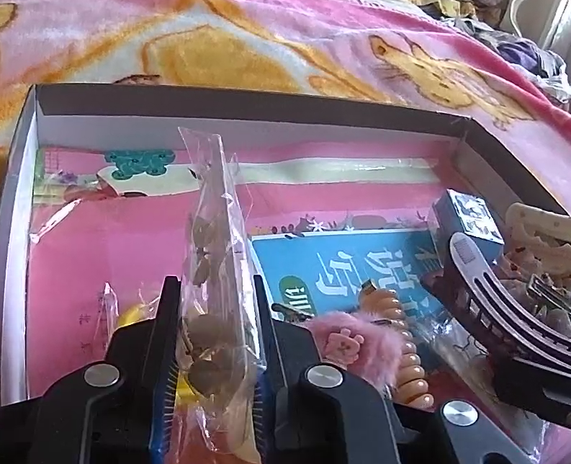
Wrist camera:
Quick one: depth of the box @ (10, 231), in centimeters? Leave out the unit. 12.9
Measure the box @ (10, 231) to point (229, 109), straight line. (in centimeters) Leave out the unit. 14.0
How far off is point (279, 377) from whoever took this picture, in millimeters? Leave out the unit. 83
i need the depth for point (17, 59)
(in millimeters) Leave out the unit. 259
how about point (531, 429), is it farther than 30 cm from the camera no
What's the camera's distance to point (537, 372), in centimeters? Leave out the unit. 14.1
